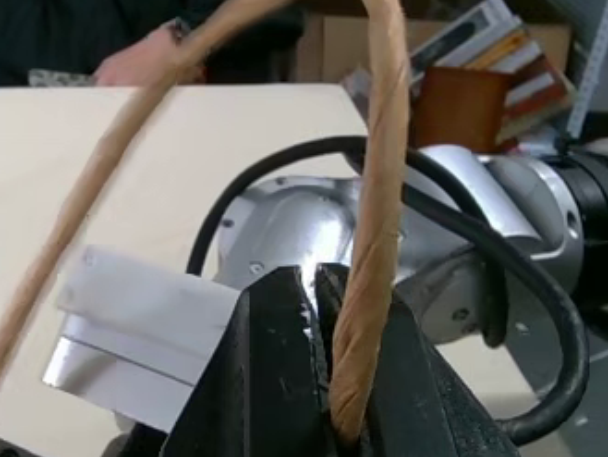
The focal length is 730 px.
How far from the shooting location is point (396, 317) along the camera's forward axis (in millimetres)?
78

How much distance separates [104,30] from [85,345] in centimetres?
82.2

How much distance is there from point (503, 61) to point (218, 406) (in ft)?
4.813

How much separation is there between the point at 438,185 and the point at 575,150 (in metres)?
0.089

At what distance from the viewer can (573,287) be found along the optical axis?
27.4 cm

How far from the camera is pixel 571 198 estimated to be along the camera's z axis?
268 mm

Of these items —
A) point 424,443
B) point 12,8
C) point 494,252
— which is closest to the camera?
point 424,443

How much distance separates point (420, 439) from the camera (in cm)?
6.5

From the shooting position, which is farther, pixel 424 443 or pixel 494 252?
pixel 494 252

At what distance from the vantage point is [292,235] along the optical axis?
21.9 cm

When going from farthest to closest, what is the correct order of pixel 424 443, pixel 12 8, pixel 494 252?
pixel 12 8
pixel 494 252
pixel 424 443

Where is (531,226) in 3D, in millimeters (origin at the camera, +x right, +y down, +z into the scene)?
(78, 0, 260)

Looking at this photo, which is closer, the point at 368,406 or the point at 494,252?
the point at 368,406

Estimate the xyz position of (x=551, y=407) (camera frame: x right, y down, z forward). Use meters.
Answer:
(0.052, 0.038, 0.158)

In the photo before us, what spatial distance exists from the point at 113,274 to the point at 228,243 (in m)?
0.110

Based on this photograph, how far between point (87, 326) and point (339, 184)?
12.4 cm

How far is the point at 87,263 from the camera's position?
126 mm

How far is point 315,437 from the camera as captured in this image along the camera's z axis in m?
0.063

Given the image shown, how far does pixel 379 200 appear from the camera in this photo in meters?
0.067

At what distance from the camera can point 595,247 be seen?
0.273 meters

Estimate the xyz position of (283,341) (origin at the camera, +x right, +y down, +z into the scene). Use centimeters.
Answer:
(-0.2, 1.1, 7.3)

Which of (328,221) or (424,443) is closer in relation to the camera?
(424,443)
